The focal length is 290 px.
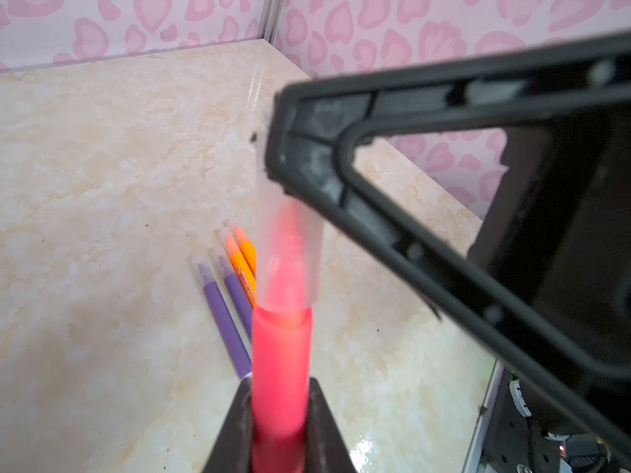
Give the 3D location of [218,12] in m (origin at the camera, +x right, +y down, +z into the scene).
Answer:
(-0.209, -0.448, 0.579)

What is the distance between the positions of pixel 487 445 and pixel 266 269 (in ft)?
1.23

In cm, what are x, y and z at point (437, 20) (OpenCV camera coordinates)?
(21.1, -35.9, 53.6)

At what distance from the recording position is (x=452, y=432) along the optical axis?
33.0cm

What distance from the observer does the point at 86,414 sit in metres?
0.21

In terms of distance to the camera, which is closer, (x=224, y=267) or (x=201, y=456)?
(x=201, y=456)

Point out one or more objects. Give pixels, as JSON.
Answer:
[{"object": "clear cap", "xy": [288, 249]}]

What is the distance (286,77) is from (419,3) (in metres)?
0.27

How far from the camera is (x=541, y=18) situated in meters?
0.47

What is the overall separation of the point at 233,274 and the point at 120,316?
0.12 meters

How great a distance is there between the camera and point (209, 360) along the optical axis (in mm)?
265

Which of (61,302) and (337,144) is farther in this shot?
(61,302)

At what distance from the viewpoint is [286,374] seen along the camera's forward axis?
0.241 ft

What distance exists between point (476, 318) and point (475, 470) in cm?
36.1

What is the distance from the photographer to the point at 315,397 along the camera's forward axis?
79mm

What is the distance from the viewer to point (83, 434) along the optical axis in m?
0.20

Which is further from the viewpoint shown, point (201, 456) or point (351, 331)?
point (351, 331)

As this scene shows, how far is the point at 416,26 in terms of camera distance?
555 millimetres
